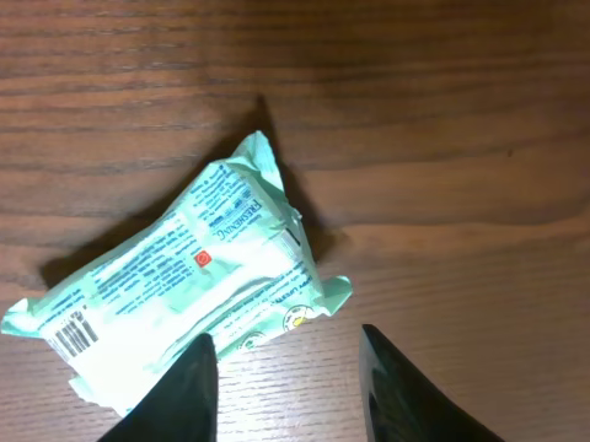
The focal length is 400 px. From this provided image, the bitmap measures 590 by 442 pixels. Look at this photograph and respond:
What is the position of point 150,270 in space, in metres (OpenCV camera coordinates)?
(-0.053, 0.018, 0.145)

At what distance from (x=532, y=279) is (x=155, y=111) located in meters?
0.190

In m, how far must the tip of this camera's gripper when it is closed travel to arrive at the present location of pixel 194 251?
0.065

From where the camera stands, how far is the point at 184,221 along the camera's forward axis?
145 millimetres

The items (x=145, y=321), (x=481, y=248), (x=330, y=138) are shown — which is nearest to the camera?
(x=145, y=321)

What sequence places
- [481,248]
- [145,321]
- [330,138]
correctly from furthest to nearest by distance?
[481,248], [330,138], [145,321]

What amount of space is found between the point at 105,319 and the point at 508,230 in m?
0.178

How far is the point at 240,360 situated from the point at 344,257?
0.228ft

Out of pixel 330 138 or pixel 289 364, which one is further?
pixel 289 364

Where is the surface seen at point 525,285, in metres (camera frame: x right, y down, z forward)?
(0.112, 0.031, 0.198)

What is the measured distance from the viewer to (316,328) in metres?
0.189

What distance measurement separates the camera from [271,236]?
143 mm

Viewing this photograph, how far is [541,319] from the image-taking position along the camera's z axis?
0.671 ft

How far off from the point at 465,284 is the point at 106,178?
0.169m

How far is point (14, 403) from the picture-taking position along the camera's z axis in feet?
0.580

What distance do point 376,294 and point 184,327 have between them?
0.090 meters

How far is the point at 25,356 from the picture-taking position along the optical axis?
17.2 centimetres

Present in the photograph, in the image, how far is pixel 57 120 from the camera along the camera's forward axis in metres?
0.150

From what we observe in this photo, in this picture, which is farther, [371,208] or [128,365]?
[371,208]

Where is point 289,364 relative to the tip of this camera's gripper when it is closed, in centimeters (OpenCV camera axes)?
(0.2, 3.4, 9.7)

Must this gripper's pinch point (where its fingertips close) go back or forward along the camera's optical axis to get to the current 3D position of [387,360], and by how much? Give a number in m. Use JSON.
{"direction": "back", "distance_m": 0.019}

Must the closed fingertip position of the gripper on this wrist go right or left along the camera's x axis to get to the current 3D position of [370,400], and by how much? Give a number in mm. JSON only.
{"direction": "right", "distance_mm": 20}

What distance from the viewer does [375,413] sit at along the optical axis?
0.081m

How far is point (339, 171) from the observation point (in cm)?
17.2

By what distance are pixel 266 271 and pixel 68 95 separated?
0.102 m

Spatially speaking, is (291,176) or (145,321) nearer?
(145,321)

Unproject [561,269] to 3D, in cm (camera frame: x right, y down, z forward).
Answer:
(12.9, 2.4, 19.9)
